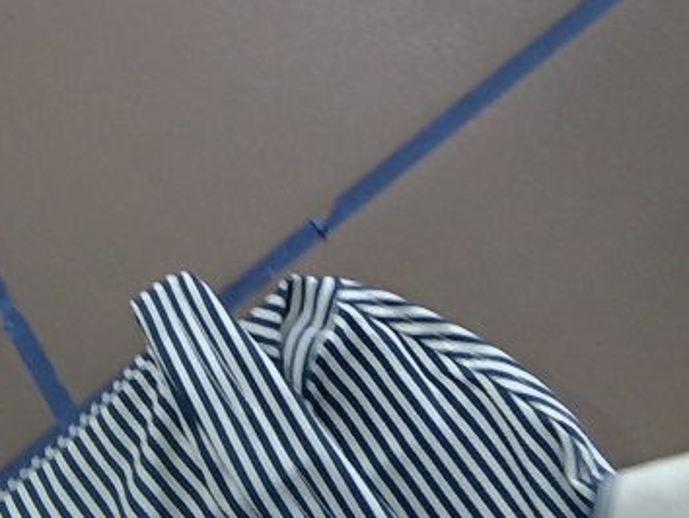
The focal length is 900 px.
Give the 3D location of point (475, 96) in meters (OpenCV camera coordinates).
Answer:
(0.052, -0.064, 0.357)

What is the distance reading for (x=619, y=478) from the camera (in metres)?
0.306

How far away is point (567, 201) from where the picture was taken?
337mm

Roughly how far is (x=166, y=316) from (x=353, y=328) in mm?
72

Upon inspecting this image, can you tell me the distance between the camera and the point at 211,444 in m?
0.334

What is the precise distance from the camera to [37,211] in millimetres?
389

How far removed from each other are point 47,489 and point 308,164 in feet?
0.537

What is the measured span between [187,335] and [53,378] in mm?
66

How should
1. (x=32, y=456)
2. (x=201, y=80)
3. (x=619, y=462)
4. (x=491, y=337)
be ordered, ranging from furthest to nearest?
(x=201, y=80)
(x=32, y=456)
(x=491, y=337)
(x=619, y=462)

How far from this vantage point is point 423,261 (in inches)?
13.52

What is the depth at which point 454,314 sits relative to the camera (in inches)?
13.21

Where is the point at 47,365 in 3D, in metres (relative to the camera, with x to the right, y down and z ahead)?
(-0.122, 0.044, 0.368)

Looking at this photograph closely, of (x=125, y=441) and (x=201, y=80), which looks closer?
(x=125, y=441)

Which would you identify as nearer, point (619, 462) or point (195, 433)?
point (619, 462)

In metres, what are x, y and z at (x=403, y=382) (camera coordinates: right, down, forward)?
(0.021, 0.044, 0.329)

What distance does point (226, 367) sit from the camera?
1.111ft

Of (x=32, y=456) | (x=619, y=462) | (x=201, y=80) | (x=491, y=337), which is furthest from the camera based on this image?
(x=201, y=80)

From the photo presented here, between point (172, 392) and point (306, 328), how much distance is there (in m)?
0.056

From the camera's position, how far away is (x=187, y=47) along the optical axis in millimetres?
394

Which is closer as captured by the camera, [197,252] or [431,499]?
[431,499]

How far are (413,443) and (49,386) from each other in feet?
0.493

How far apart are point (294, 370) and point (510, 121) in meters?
0.127

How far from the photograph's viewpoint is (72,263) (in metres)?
0.378
